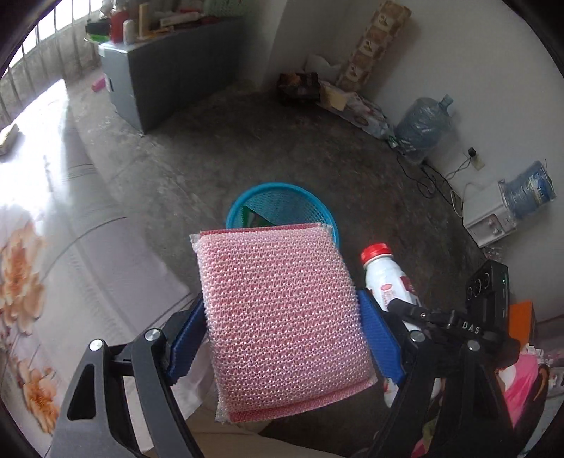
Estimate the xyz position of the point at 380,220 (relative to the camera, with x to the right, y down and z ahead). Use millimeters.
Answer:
(412, -69, 845)

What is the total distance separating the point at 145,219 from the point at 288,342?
0.680 metres

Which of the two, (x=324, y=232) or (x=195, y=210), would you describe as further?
(x=195, y=210)

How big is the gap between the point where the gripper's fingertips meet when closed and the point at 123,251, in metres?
0.128

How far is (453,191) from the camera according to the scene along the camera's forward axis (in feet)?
3.880

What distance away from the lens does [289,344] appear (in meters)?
0.091

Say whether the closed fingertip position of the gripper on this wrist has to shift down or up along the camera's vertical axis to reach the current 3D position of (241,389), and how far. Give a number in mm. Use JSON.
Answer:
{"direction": "down", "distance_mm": 33}

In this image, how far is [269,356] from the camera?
8.7cm

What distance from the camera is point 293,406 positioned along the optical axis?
0.265 feet

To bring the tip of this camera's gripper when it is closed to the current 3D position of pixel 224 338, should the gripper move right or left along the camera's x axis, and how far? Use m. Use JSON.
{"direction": "left", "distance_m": 0.026}

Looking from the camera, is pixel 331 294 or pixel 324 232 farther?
pixel 324 232

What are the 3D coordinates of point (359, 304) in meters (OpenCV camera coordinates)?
(0.040, 0.035, 0.104)

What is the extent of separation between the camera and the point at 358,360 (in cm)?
9.1

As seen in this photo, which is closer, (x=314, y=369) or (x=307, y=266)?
(x=314, y=369)

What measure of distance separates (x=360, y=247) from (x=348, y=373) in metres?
0.726

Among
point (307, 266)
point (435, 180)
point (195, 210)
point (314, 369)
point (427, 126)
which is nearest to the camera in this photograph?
point (314, 369)

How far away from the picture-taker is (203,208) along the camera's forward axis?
2.182 feet

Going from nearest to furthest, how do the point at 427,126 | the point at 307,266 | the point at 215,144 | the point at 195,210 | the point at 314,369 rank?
the point at 314,369 → the point at 307,266 → the point at 195,210 → the point at 215,144 → the point at 427,126

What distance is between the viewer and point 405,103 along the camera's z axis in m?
1.031

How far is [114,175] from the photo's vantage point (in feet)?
2.005

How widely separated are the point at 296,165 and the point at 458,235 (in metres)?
1.073

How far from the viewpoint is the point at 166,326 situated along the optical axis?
0.077 meters

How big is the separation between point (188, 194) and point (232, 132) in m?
0.342

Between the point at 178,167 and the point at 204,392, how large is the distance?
2.463 ft

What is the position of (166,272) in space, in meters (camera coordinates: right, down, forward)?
(-0.093, 0.029, 0.155)

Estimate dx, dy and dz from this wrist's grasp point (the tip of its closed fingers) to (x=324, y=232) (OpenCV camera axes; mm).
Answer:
(26, -38, 0)

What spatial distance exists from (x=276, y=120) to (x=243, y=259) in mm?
968
